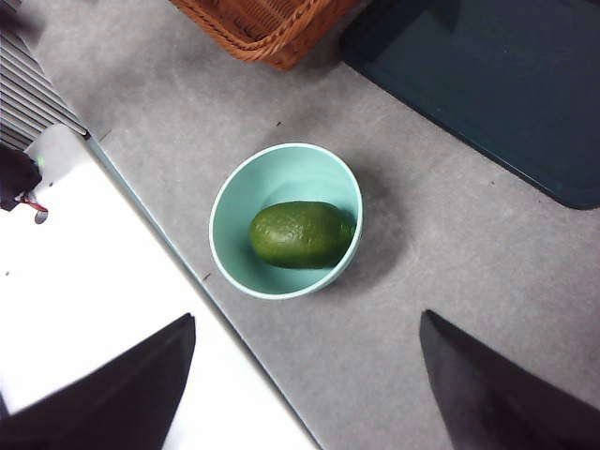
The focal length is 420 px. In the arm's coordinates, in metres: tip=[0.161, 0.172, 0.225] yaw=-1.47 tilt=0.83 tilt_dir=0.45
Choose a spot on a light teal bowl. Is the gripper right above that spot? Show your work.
Light teal bowl: pixel (288, 172)
Going straight down, the gripper lands at: (407, 371)
Gap right in the picture ≈ -0.080 m
Gap up in the picture ≈ 0.156 m
Picture right, in the arm's axes = (cos(yaw), sin(yaw)) = (cos(-1.47), sin(-1.47)) = (0.101, -0.995)
Picture up, in the arm's axes = (-sin(yaw), cos(yaw)) = (0.995, 0.101)
Move = gap right · picture right + gap up · picture up = -0.080 · (0.101, -0.995) + 0.156 · (0.995, 0.101) = (0.147, 0.095) m
Goal = tip + move = (0.161, 0.172) + (0.147, 0.095) = (0.308, 0.267) m
Length of the move = √(0.147² + 0.095²) = 0.175 m
Lined up (within 0.02 m)? 0.175 ≥ 0.02, so no
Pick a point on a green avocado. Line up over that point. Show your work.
Green avocado: pixel (294, 234)
Going straight down, the gripper lands at: (407, 371)
Gap right in the picture ≈ -0.064 m
Gap up in the picture ≈ 0.091 m
Picture right, in the arm's axes = (cos(yaw), sin(yaw)) = (cos(-1.47), sin(-1.47)) = (0.101, -0.995)
Picture up, in the arm's axes = (-sin(yaw), cos(yaw)) = (0.995, 0.101)
Move = gap right · picture right + gap up · picture up = -0.064 · (0.101, -0.995) + 0.091 · (0.995, 0.101) = (0.084, 0.073) m
Goal = tip + move = (0.161, 0.172) + (0.084, 0.073) = (0.245, 0.245) m
Length of the move = √(0.084² + 0.073²) = 0.111 m
Lined up before the move (within 0.02 m)? 0.111 ≥ 0.02, so no
